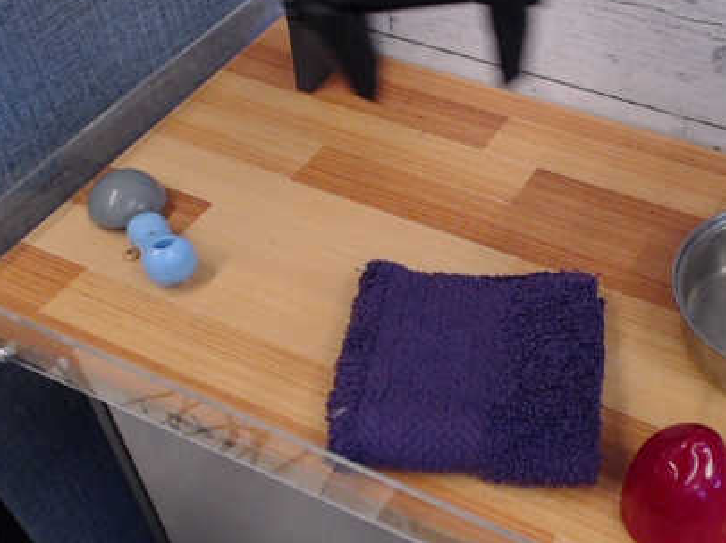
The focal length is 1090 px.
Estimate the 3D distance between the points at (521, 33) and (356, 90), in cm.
7.0
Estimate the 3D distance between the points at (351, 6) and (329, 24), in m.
0.011
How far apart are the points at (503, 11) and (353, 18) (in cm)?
5.5
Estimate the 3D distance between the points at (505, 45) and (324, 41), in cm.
6.7
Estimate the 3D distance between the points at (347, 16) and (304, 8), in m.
0.019
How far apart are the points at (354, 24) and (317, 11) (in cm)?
1.7
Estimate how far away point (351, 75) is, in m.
0.418
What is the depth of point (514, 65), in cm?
42.0
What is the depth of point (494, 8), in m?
0.394
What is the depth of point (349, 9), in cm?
39.2
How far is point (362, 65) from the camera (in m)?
0.414
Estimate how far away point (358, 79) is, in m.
0.420
